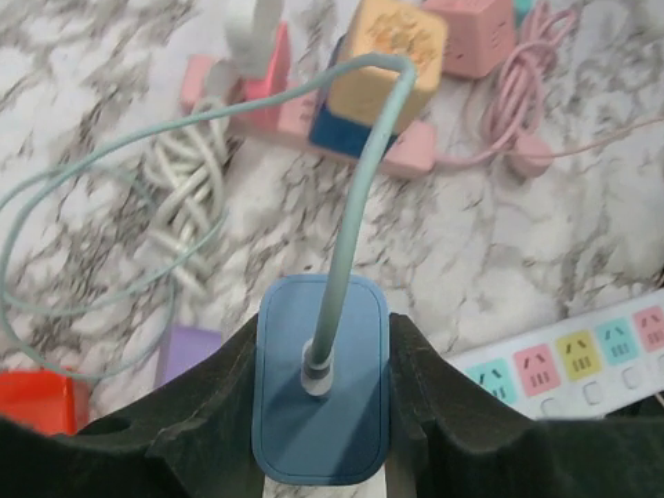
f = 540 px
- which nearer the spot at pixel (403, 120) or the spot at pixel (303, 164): spot at pixel (403, 120)
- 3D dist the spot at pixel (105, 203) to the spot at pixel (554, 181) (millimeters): 388
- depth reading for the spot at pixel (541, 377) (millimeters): 403
